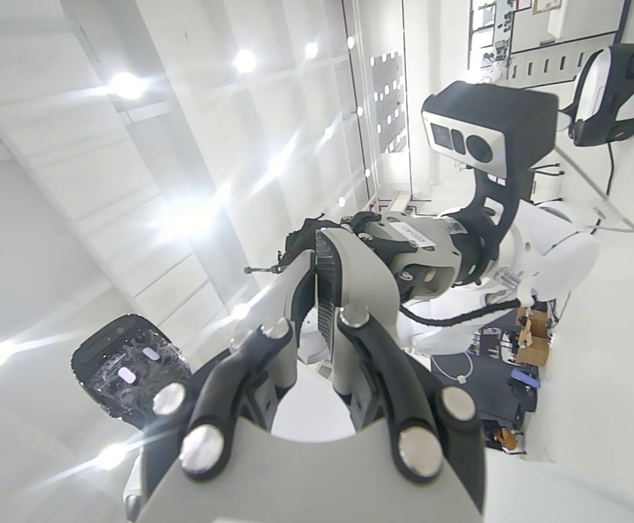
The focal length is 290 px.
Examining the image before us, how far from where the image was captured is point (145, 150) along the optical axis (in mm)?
3219

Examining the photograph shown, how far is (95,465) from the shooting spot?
341.0cm

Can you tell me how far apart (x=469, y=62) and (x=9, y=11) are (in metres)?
6.356

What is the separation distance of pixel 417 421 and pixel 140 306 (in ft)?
12.624

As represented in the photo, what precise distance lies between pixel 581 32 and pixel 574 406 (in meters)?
2.935

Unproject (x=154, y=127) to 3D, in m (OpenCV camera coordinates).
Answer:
(-1.905, -1.579, 3.257)

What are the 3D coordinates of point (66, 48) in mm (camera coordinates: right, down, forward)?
(-1992, -1697, 2188)

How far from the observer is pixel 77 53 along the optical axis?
2.268 meters

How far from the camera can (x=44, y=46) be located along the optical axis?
2.071 meters

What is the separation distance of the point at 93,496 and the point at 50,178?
11.721 feet

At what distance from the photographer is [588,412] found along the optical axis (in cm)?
212.7

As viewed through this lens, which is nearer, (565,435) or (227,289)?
(565,435)

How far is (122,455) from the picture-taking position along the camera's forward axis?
11.418 ft

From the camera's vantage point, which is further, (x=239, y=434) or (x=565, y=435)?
(x=565, y=435)

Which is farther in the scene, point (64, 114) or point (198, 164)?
point (198, 164)

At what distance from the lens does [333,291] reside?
0.376ft

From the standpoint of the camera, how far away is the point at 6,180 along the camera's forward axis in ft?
7.865
